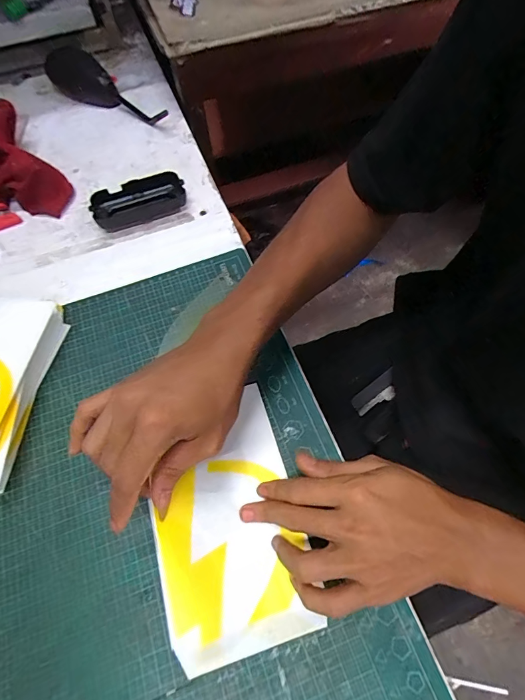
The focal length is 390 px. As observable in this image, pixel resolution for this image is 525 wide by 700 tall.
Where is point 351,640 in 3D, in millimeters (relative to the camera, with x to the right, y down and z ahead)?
(63, 206, 274)

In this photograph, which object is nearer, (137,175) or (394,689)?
(394,689)

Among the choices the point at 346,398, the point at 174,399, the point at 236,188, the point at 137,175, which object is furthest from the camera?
the point at 236,188

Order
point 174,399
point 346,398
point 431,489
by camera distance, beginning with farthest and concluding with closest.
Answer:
point 346,398 → point 431,489 → point 174,399

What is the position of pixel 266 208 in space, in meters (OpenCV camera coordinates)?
(0.013, -0.520, 1.424)

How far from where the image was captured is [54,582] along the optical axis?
29.9 cm

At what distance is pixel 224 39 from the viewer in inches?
20.69

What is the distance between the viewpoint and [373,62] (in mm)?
650

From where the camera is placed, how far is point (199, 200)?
498 millimetres

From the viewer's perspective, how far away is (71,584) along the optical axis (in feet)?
0.976

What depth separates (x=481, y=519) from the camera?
26.7 centimetres

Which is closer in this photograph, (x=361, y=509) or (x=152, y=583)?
(x=361, y=509)

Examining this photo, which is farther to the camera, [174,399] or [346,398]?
[346,398]

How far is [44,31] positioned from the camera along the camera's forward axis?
0.678 meters

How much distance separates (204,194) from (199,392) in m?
0.341

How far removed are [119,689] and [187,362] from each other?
9.10 inches

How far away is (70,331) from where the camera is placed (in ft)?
1.355

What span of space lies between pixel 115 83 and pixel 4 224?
0.333 m

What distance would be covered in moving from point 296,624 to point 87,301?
1.204 feet

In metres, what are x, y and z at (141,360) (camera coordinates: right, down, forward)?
(-0.123, 0.010, 0.391)

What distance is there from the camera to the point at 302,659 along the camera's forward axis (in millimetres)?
270

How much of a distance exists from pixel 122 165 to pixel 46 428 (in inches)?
15.46

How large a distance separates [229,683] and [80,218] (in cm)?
50.7
